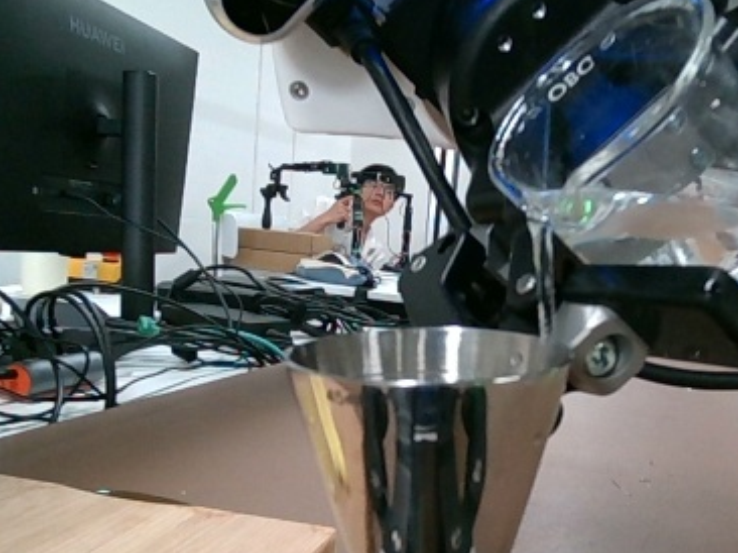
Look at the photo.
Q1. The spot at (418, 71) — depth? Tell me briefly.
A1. 231 millimetres or so.

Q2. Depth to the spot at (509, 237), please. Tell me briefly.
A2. Around 203 millimetres.

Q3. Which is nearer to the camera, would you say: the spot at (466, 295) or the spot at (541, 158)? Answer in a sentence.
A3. The spot at (541, 158) is closest.

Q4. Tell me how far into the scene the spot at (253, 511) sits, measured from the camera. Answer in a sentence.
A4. That's 455 millimetres.

